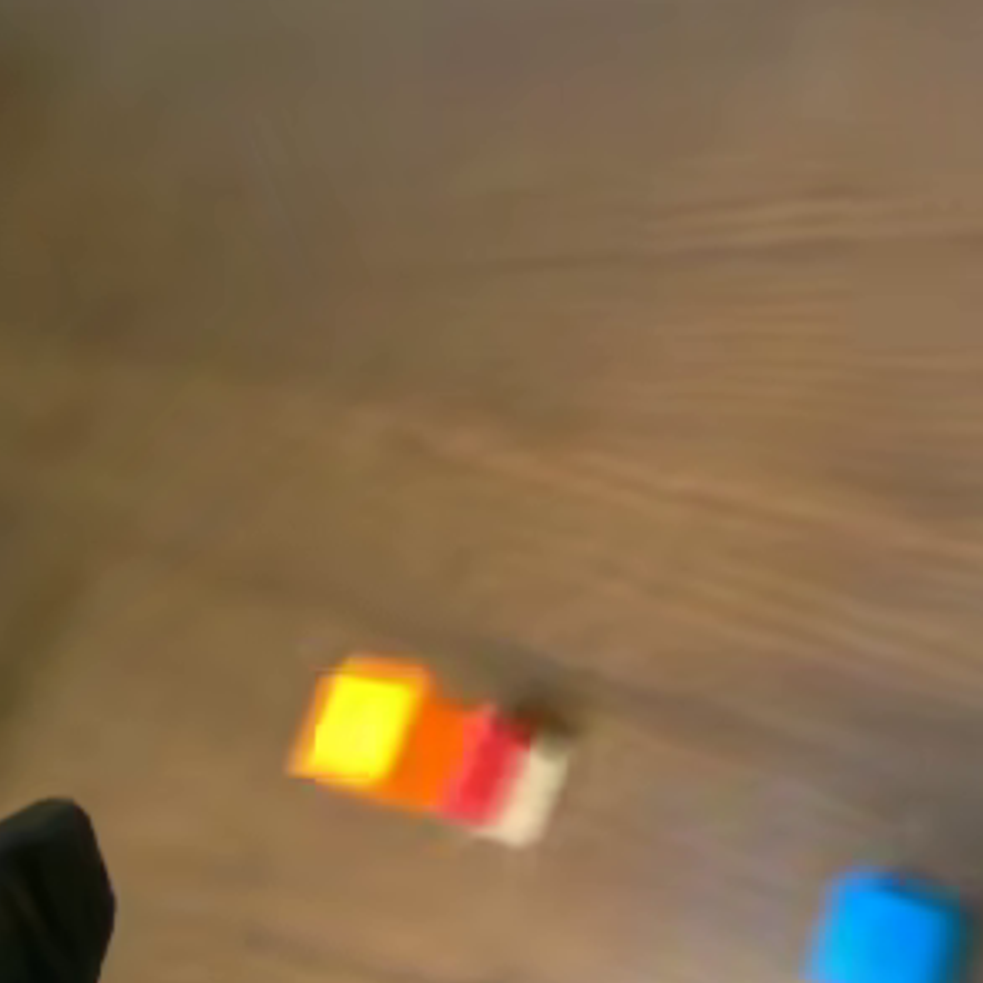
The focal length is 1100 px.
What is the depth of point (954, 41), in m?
0.40
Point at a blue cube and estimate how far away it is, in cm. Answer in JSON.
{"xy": [894, 930], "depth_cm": 24.6}
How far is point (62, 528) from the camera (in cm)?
46.7
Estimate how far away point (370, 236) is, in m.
0.47
